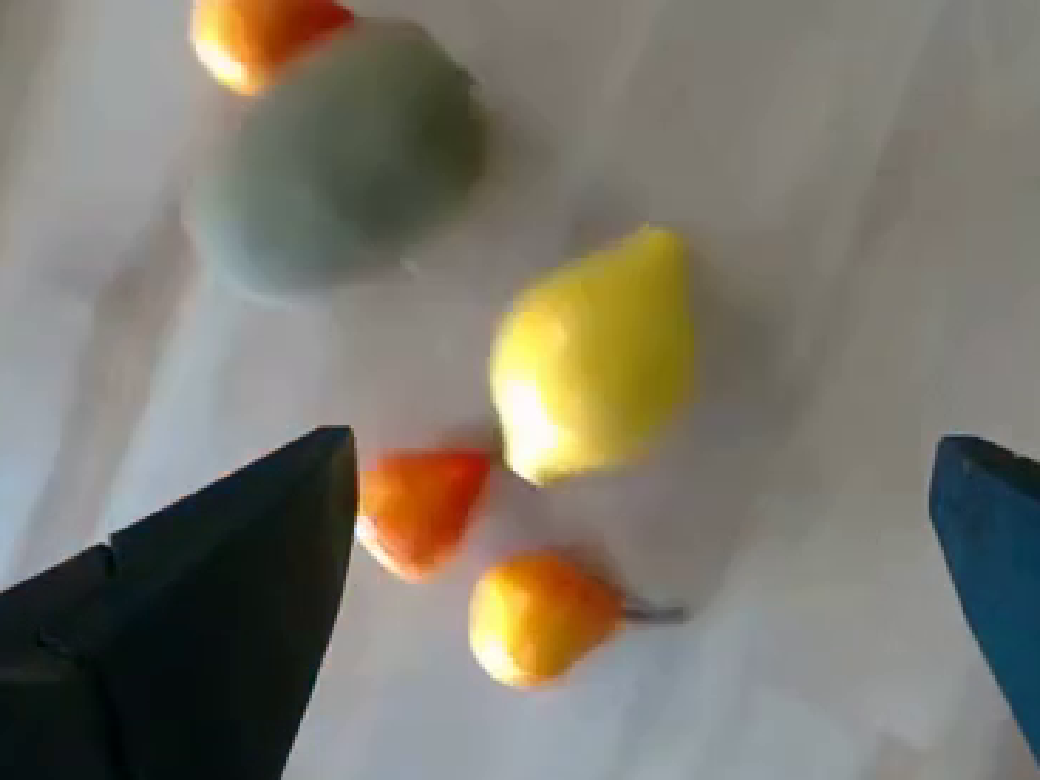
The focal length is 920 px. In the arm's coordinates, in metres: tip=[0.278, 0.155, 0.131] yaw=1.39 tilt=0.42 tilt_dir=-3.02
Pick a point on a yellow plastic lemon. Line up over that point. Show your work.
Yellow plastic lemon: at (593, 350)
Going straight down, the gripper lands at: (672, 432)
Offset right in the image ≈ -0.016 m
Offset up in the image ≈ 0.019 m
Image right, in the arm's axes = (cos(yaw), sin(yaw)) = (cos(1.39), sin(1.39)) = (0.180, 0.984)
Image up, in the arm's axes = (-sin(yaw), cos(yaw)) = (-0.984, 0.180)
Move = offset right × image right + offset up × image up = -0.016 × (0.180, 0.984) + 0.019 × (-0.984, 0.180) = (-0.022, -0.012) m
Goal = tip + move = (0.278, 0.155) + (-0.022, -0.012) = (0.256, 0.143) m
Distance to move = √((-0.022)² + (-0.012)²) = 0.025 m
Already lined up (within 0.02 m)? 0.025 ≥ 0.02, so no
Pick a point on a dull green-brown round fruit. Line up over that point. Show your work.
Dull green-brown round fruit: at (335, 197)
Going straight down, the gripper lands at: (672, 432)
Offset right in the image ≈ -0.067 m
Offset up in the image ≈ 0.051 m
Image right, in the arm's axes = (cos(yaw), sin(yaw)) = (cos(1.39), sin(1.39)) = (0.180, 0.984)
Image up, in the arm's axes = (-sin(yaw), cos(yaw)) = (-0.984, 0.180)
Move = offset right × image right + offset up × image up = -0.067 × (0.180, 0.984) + 0.051 × (-0.984, 0.180) = (-0.062, -0.057) m
Goal = tip + move = (0.278, 0.155) + (-0.062, -0.057) = (0.216, 0.098) m
Distance to move = √((-0.062)² + (-0.057)²) = 0.084 m
Already lined up (within 0.02 m)? 0.084 ≥ 0.02, so no
